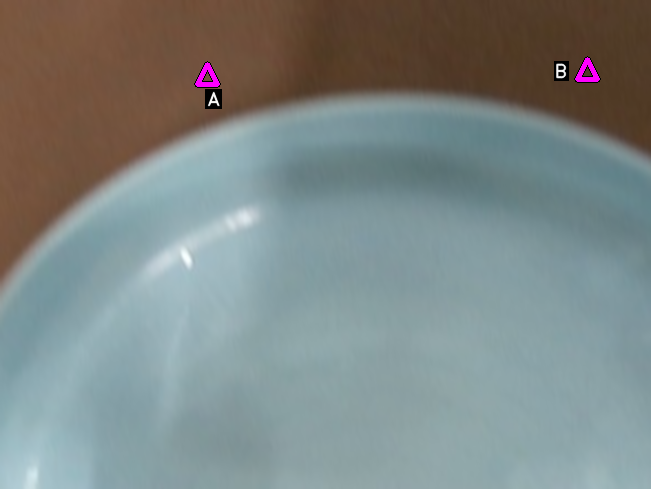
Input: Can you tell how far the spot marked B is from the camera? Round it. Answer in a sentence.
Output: The spot marked B is at a depth of 7 in.
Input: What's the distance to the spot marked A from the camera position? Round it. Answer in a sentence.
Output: The depth at the spot marked A is 7 in.
